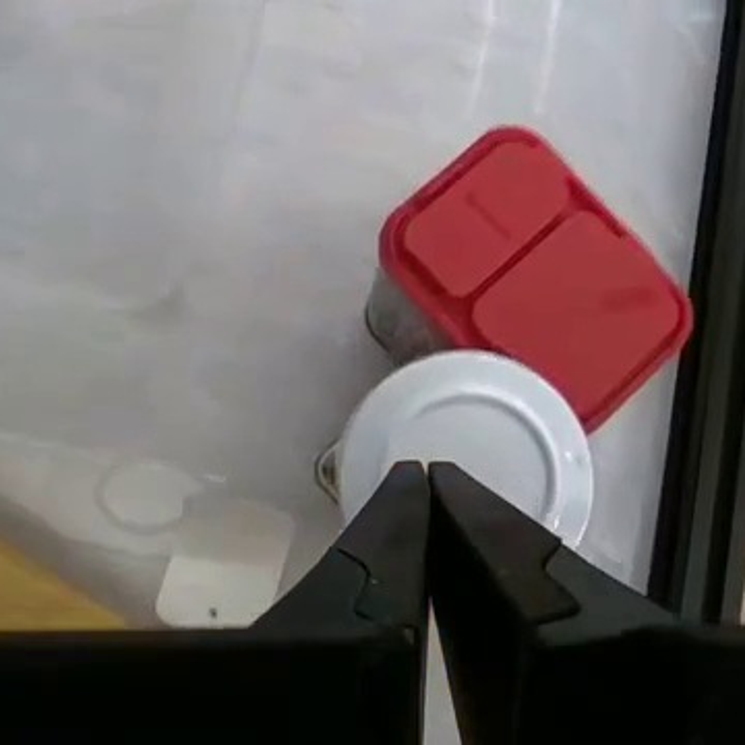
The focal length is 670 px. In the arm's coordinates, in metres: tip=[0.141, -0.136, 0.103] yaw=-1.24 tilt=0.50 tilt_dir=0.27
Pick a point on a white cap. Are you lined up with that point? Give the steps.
White cap: at (464, 410)
Where the gripper would land: (391, 480)
Gap right in the image ≈ 0.008 m
Gap up in the image ≈ 0.014 m
Image right, in the arm's axes = (cos(yaw), sin(yaw)) = (cos(-1.24), sin(-1.24)) = (0.325, -0.946)
Image up, in the arm's axes = (-sin(yaw), cos(yaw)) = (0.946, 0.325)
Move = gap right · image right + gap up · image up = 0.008 · (0.325, -0.946) + 0.014 · (0.946, 0.325) = (0.016, -0.003) m
Goal = tip + move = (0.141, -0.136) + (0.016, -0.003) = (0.157, -0.139) m
Length of the move = √(0.016² + (-0.003)²) = 0.016 m
Lined up (within 0.02 m)? 0.016 < 0.02, so yes
